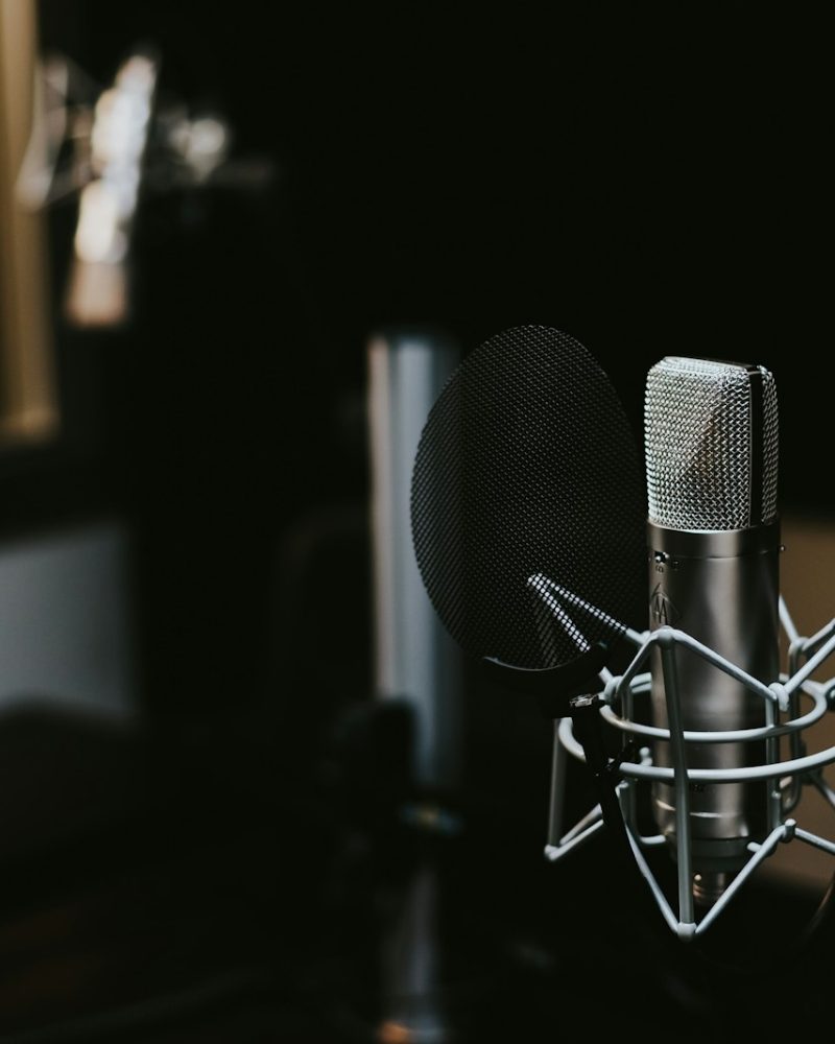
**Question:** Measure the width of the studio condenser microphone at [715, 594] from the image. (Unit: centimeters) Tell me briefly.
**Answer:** I'd say 4.7 cm.

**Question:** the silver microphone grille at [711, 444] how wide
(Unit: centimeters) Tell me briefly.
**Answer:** Approximately 5.0 cm.

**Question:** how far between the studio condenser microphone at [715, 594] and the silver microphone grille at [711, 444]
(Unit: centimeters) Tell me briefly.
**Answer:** Around 7.0 cm, point to point.

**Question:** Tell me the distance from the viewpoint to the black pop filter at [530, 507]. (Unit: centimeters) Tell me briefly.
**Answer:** 84.6 cm from the camera.

